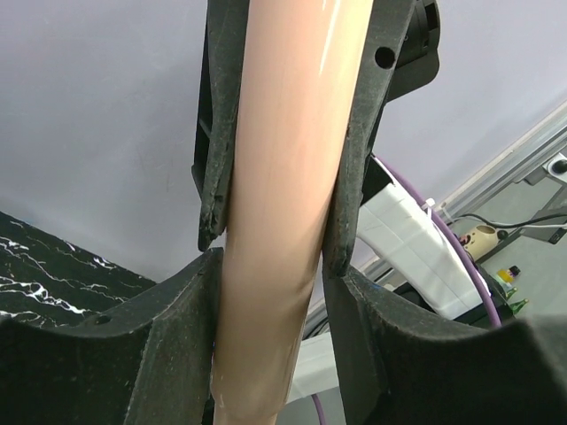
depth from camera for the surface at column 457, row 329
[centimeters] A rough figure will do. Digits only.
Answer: 6
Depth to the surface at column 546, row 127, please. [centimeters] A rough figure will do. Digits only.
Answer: 60
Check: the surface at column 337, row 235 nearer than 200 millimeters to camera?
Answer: Yes
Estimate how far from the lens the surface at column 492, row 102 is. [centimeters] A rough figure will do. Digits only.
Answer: 57
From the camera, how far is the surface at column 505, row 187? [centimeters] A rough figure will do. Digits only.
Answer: 66
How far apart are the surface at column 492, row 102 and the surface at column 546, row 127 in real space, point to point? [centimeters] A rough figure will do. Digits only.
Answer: 13
